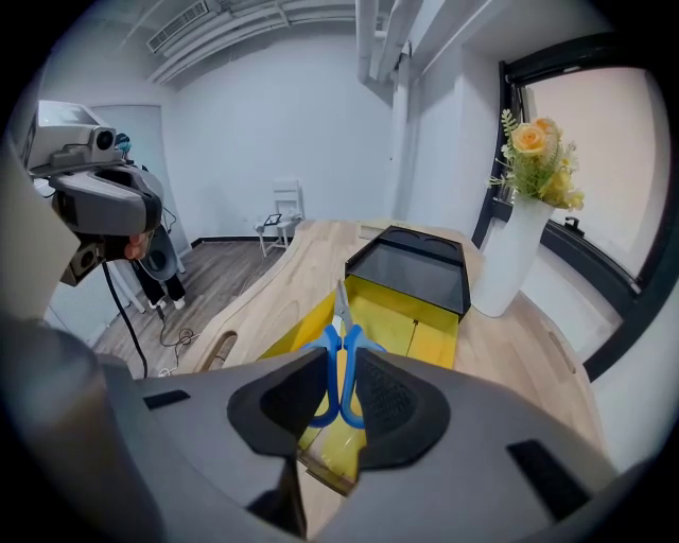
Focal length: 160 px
Taking 1.8ft as the threshold, is pixel [291, 125] beyond it from the camera? Return a boolean. true
Tell me how far into the scene pixel [466, 220] sits, measured from the camera. Roughly is fine. 3ft
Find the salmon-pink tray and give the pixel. not in frame
Is it the tray or pixel [361, 170] that's farther from the camera? pixel [361, 170]
